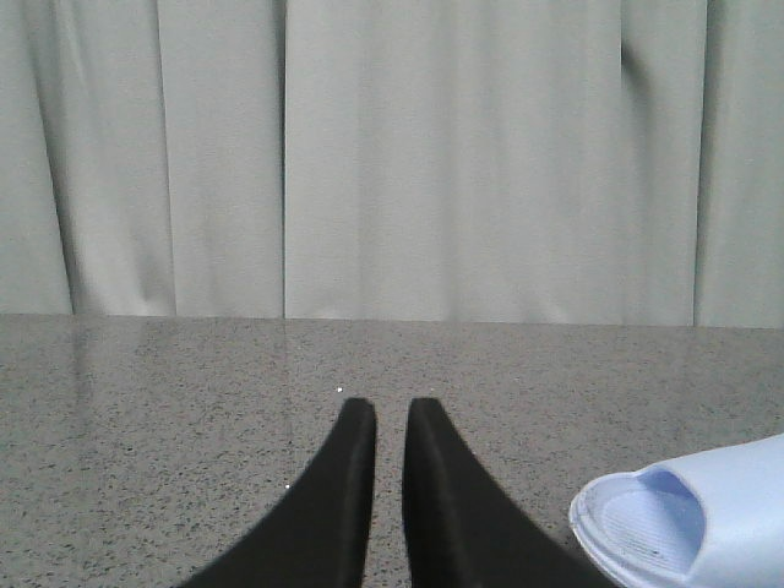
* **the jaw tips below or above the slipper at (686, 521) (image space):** above
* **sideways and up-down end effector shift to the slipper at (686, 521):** 13.2 cm to the right, then 12.7 cm down
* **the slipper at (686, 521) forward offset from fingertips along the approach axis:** 11.4 cm
